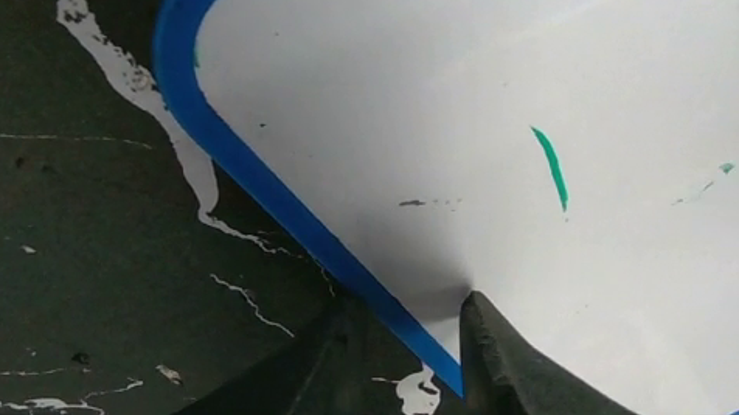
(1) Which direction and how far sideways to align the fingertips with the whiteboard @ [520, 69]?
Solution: 20 mm to the right.
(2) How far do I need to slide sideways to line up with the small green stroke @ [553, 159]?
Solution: 29 mm to the right.
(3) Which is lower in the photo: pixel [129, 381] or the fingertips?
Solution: Pixel [129, 381].
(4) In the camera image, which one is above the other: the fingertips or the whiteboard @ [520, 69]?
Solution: The whiteboard @ [520, 69].
